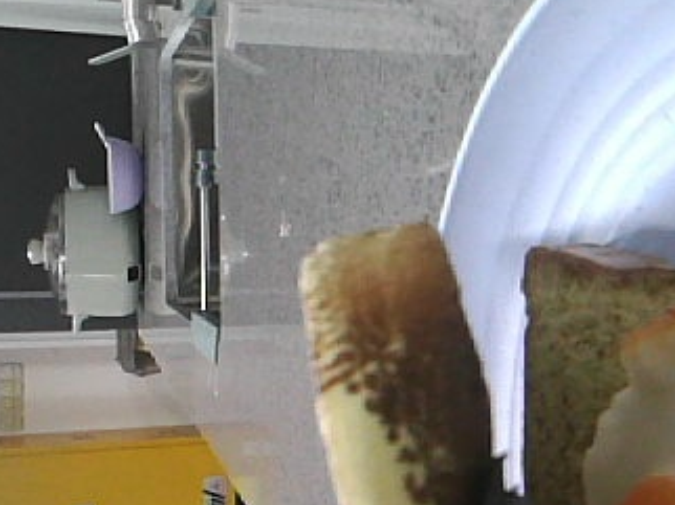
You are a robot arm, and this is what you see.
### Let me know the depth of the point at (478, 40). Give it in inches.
12.1

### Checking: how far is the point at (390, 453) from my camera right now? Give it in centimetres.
10.0

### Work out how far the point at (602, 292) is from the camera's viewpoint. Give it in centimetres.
18.0

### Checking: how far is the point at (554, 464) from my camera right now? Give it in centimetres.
19.9

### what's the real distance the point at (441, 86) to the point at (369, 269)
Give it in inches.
9.3

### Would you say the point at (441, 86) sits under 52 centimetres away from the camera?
yep

